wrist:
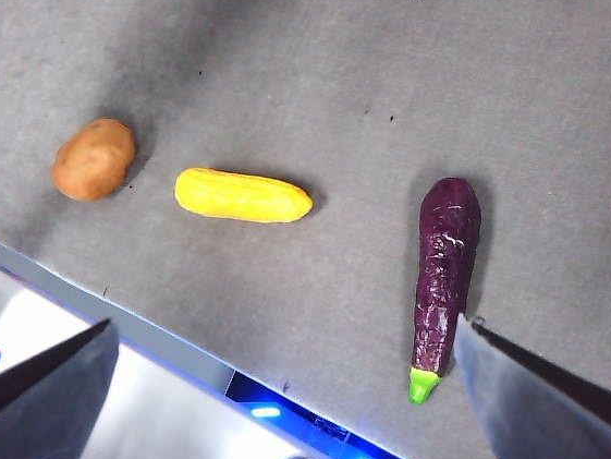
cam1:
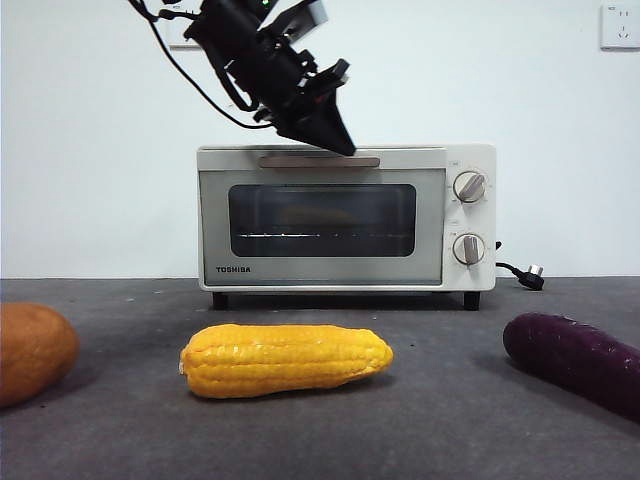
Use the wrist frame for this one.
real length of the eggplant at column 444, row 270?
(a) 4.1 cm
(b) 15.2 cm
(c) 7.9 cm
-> b
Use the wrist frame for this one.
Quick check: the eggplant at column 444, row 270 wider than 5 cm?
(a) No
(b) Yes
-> a
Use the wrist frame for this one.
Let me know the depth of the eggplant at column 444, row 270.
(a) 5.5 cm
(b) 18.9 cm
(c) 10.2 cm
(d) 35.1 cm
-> d
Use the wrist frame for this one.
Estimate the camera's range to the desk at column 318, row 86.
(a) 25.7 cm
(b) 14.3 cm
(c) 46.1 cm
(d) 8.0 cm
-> c
